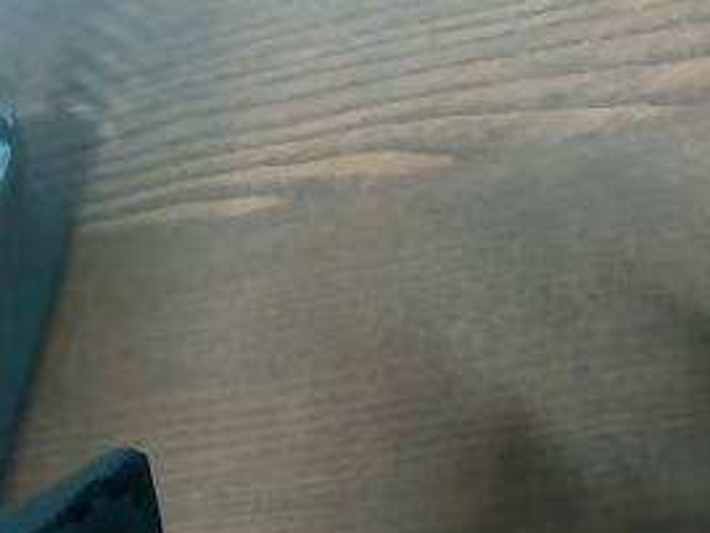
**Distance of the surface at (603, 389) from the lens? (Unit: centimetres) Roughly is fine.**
about 22 centimeters

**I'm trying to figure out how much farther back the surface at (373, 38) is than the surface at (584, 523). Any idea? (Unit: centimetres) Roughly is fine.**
about 12 centimeters

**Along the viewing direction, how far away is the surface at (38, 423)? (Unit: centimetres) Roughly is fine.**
about 29 centimeters

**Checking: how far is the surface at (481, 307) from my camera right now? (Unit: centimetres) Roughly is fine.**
about 25 centimeters

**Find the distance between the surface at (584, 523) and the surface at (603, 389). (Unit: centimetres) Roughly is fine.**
about 3 centimeters

